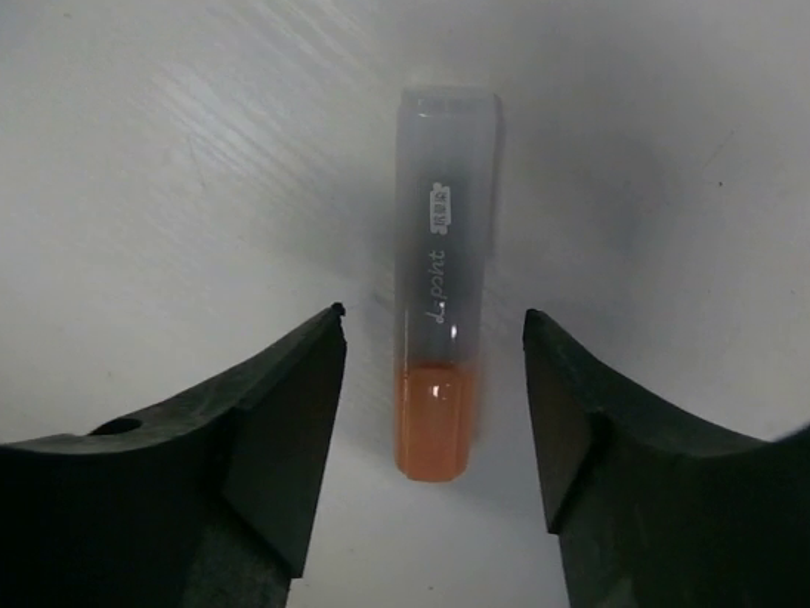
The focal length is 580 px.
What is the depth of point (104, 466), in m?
0.05
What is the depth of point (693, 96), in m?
0.14
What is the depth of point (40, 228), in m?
0.16
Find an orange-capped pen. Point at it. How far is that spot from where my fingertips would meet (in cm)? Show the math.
Where the fingertips would meet: at (432, 323), depth ≈ 14.9 cm
Orange-capped pen: at (442, 286), depth ≈ 15.4 cm
Forward = object depth - fingertip depth = 15.4 - 14.9 = 0.5 cm
Right of the fingertips ≈ 0.3 cm
Down from the fingertips ≈ -0.9 cm
Straight-line distance = √(forward² + right² + down²) = √(0.5² + 0.3² + (-0.9)²) = 1.1 cm
